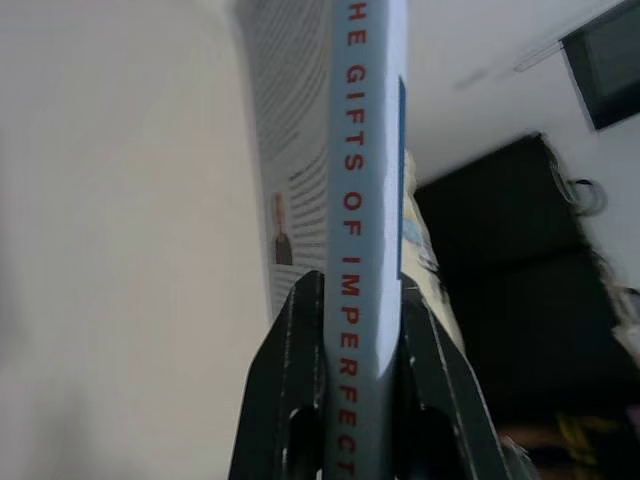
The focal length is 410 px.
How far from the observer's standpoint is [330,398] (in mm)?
69

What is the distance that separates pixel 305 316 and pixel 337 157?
2.9 centimetres

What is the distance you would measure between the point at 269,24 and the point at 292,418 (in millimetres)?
141

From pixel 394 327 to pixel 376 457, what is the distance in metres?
0.022

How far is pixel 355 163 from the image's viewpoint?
6.8 centimetres

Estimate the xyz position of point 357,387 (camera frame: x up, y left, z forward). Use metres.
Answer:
(-0.024, -0.005, 0.068)

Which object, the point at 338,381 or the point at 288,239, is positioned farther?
the point at 288,239

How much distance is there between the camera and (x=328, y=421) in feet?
0.227

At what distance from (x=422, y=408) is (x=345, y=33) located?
62 millimetres

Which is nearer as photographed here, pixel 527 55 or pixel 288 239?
pixel 288 239

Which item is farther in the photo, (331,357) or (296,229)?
(296,229)

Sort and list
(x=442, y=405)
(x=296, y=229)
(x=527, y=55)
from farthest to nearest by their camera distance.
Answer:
(x=527, y=55) → (x=296, y=229) → (x=442, y=405)

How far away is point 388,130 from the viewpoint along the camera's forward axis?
2.66 inches

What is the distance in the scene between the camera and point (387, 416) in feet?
0.225

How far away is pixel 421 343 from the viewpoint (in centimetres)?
7.0

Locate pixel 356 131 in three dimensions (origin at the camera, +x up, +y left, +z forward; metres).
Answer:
(0.018, -0.005, 0.068)

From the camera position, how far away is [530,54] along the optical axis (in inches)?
38.97

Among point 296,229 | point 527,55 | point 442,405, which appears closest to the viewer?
point 442,405

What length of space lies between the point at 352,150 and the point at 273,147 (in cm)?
9.9

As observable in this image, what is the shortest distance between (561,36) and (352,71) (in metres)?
1.140

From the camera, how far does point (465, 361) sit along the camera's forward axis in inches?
2.67

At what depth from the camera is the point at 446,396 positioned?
0.203 ft

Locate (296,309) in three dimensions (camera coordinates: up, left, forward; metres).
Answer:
(-0.013, 0.005, 0.078)
